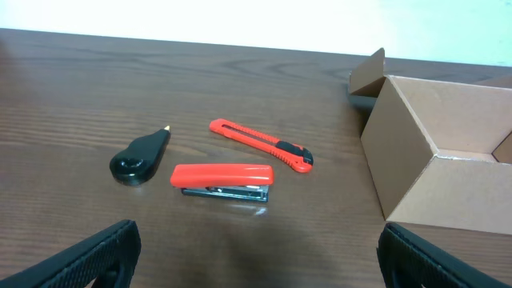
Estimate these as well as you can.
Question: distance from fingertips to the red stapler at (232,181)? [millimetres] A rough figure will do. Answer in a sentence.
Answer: It measures 162 mm.

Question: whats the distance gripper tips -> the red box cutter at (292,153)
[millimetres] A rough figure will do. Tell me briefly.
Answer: My estimate: 229 mm.

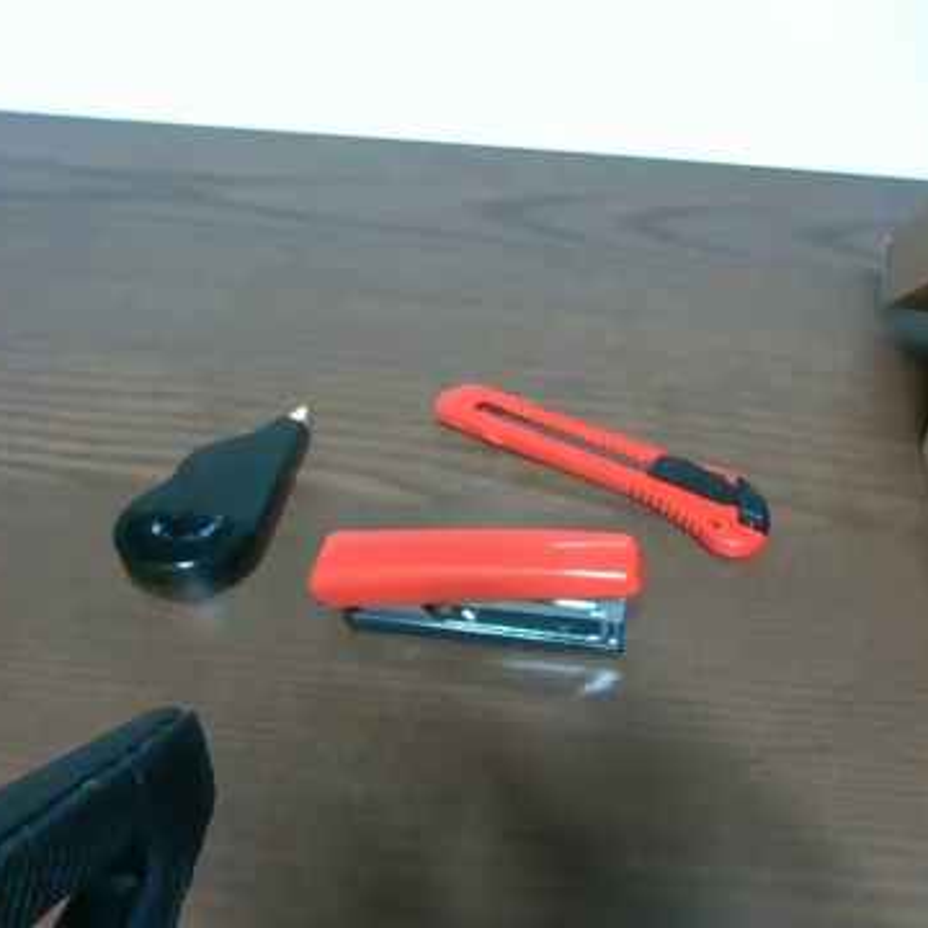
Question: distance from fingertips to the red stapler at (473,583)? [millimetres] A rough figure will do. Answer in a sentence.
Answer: It measures 165 mm.

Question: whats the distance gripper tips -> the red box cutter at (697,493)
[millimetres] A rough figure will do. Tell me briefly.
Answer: My estimate: 230 mm.

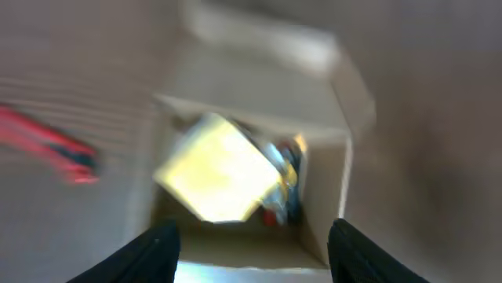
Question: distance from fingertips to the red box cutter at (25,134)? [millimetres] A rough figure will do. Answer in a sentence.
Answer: It measures 320 mm.

